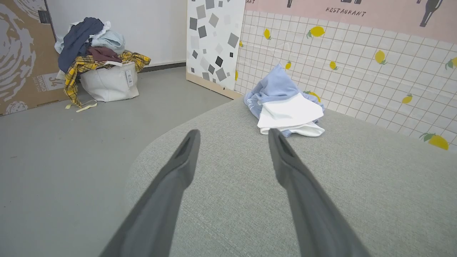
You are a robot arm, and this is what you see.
Would a 10 cm slot accommodate the white bag widthwise? no
So how far is the white bag from the garment? Use centimetres. Leave out the unit. 113.9
Can you tell how far the garment is from the camera? Use centimetres. Leave out the unit. 36.1
